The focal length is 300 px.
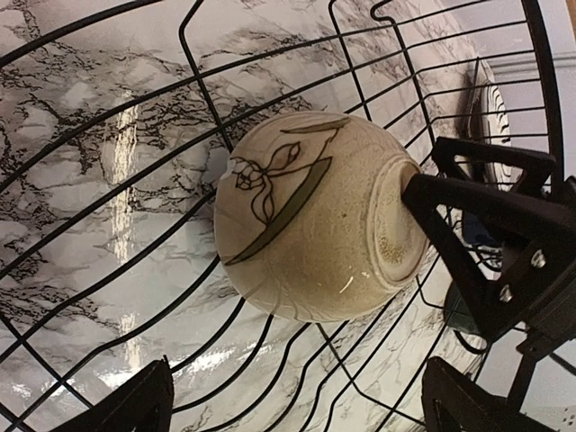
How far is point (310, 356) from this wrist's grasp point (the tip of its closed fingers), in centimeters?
14.1

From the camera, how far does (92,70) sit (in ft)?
0.373

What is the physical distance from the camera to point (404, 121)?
288 mm

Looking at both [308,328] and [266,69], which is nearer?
[266,69]

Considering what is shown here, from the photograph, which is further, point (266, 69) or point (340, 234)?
point (266, 69)

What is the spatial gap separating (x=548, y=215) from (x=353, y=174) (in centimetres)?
7.6

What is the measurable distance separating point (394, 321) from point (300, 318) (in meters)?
0.215

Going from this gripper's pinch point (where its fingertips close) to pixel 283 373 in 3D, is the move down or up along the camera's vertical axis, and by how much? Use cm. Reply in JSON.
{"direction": "down", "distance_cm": 5.8}

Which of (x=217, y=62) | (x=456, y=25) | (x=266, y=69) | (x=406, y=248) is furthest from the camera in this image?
(x=456, y=25)

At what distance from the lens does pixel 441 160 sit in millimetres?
172

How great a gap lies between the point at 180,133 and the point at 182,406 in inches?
6.32

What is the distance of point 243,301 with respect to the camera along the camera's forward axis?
0.593ft

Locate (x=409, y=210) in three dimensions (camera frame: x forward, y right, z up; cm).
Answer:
(12.6, 5.0, 0.5)

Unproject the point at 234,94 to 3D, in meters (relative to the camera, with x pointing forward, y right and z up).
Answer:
(0.167, -0.035, 0.076)

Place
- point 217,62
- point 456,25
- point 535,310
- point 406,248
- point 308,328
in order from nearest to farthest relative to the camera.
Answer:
point 535,310 → point 406,248 → point 217,62 → point 308,328 → point 456,25

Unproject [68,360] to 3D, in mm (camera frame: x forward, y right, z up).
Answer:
(114, -114, -70)

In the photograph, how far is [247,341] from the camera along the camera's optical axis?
0.184 m

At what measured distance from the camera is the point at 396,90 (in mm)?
276

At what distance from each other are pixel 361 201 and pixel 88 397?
0.170 m

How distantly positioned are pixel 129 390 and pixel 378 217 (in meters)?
0.104

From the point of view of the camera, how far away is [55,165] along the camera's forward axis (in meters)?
0.109

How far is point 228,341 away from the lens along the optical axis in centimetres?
17.5

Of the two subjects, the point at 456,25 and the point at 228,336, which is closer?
the point at 228,336

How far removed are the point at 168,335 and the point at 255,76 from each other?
16.1cm

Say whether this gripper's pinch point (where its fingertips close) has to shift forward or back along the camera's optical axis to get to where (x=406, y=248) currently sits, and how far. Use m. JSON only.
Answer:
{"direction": "forward", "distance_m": 0.034}

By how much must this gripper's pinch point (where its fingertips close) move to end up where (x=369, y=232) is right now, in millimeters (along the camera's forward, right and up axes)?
(18, 27, 49)

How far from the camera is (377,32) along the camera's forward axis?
0.253 metres
